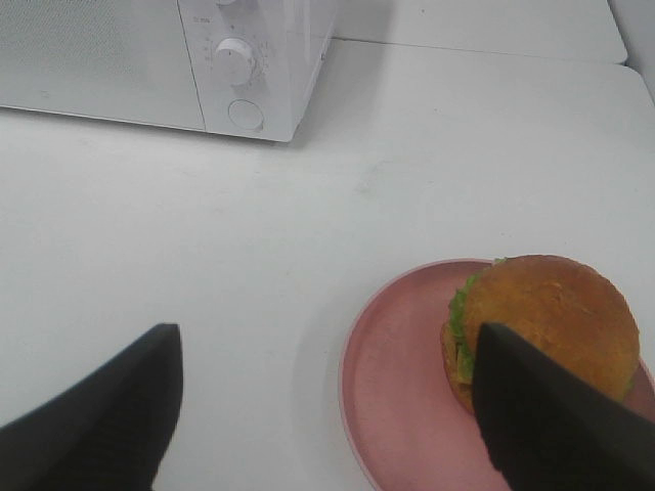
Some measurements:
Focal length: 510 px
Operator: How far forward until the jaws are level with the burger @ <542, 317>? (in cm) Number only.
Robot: 13.5
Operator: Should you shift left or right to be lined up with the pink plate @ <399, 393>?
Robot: right
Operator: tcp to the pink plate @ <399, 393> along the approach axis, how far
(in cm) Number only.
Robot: 19.9
